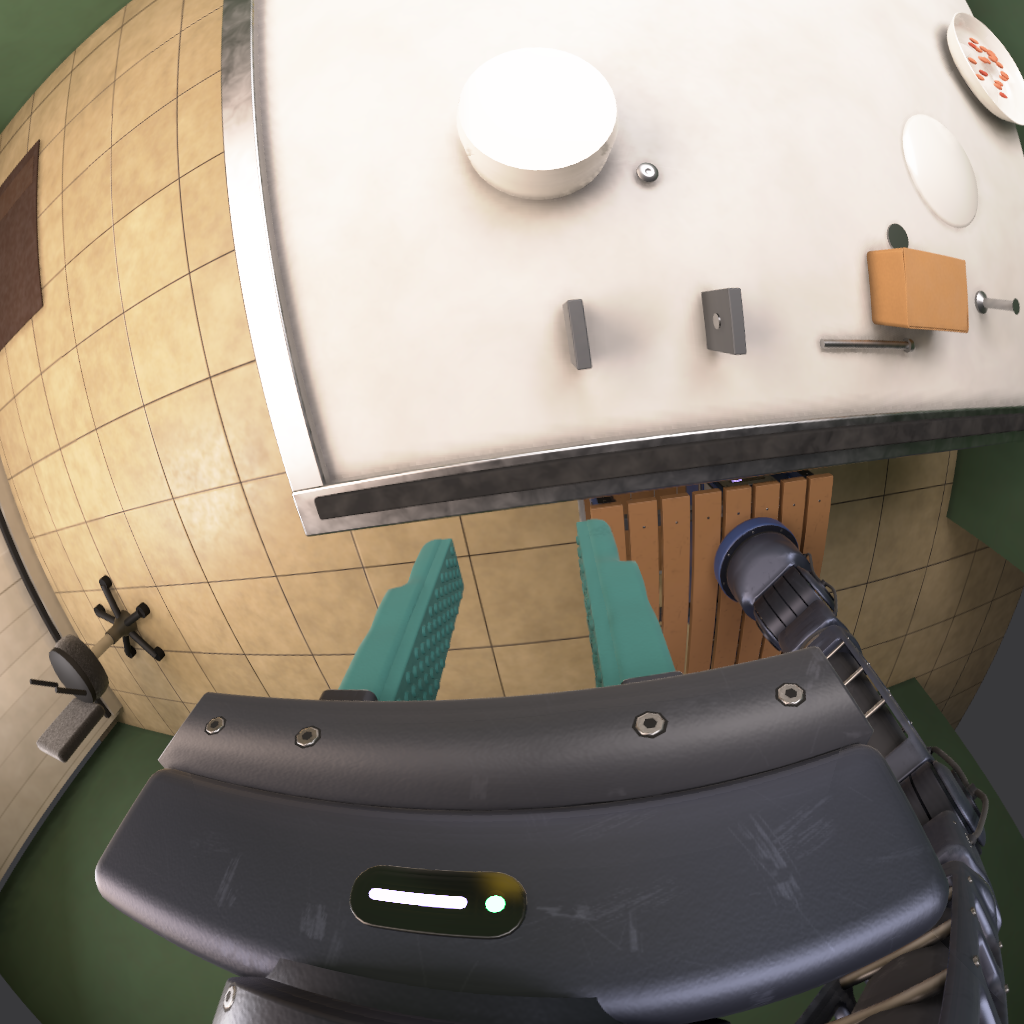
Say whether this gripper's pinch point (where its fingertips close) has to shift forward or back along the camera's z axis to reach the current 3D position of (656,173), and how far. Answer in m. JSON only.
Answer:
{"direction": "forward", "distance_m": 0.467}

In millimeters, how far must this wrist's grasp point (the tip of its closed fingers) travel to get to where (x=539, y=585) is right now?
1825

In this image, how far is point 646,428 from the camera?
82.7 cm

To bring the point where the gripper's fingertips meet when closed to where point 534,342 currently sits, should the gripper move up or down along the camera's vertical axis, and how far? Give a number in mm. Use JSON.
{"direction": "up", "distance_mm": 318}

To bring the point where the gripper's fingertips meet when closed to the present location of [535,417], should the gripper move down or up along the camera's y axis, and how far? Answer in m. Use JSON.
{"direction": "up", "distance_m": 0.190}

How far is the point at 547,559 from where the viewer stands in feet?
6.216

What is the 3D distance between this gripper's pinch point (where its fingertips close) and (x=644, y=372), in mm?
730

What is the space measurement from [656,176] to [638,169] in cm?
3.4

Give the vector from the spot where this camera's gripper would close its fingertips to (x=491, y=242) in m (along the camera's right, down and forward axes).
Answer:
(-0.038, -0.490, 0.554)

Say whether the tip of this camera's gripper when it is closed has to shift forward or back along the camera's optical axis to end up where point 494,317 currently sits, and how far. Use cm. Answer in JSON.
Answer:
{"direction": "forward", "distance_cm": 61.0}

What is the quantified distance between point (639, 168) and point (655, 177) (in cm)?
3.2

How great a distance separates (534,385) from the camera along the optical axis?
2.652 ft

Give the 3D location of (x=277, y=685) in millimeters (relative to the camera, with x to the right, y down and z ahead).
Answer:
(-1411, 1044, 2352)

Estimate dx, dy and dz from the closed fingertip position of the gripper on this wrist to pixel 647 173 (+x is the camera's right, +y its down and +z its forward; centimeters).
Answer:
(23.6, -60.9, 46.8)

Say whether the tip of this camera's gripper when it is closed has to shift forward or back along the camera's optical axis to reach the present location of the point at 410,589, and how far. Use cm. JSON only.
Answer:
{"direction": "back", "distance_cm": 3.1}

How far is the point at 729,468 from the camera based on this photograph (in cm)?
81.2

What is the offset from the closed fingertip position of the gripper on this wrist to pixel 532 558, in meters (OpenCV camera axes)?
(0.084, 0.180, 1.745)

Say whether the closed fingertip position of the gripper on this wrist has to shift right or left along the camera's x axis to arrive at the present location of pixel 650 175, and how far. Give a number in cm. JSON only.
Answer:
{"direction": "right", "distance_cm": 24.1}

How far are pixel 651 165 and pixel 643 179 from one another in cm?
3.4

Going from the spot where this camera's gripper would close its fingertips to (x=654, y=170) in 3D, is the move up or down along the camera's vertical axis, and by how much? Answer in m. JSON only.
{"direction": "up", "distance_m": 0.616}
